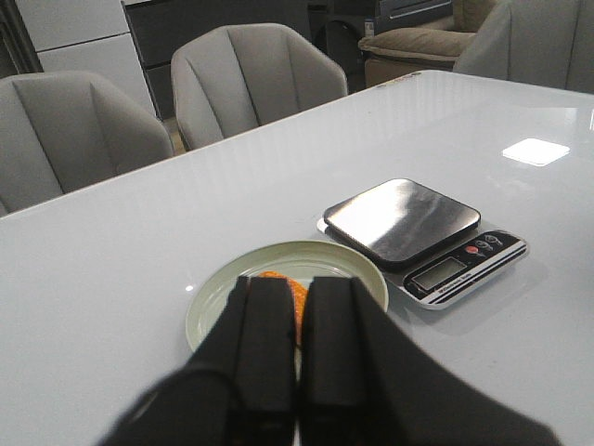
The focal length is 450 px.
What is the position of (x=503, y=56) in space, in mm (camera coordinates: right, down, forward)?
(491, -349, 1095)

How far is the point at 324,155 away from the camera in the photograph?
2.621 ft

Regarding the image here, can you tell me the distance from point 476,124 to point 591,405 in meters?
0.56

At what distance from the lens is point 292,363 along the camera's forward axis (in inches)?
3.25

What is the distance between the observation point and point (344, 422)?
77 mm

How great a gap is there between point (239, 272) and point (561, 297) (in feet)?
1.06

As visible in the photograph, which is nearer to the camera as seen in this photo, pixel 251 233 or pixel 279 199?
pixel 251 233

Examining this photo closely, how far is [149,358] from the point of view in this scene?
1.460ft

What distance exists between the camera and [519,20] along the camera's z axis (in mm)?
1065

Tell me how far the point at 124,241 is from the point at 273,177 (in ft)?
0.82

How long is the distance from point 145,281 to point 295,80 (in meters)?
0.86

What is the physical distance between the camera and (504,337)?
15.80 inches

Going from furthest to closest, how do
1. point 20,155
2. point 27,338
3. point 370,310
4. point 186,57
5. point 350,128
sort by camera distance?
point 186,57, point 20,155, point 350,128, point 27,338, point 370,310

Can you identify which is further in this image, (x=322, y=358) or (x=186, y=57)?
(x=186, y=57)

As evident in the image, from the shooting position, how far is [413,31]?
6.012 ft

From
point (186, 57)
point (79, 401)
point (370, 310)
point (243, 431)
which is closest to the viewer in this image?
point (243, 431)

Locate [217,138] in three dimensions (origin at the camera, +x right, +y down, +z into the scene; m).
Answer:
(-0.211, -0.167, 1.197)

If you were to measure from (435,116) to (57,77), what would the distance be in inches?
33.36

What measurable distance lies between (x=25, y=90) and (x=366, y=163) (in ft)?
2.63

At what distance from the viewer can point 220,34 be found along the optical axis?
1246mm

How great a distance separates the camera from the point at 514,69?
3.643 ft

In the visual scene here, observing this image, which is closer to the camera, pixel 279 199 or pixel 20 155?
pixel 279 199

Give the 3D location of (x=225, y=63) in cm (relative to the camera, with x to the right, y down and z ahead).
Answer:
(-19.6, -37.4, 123.2)
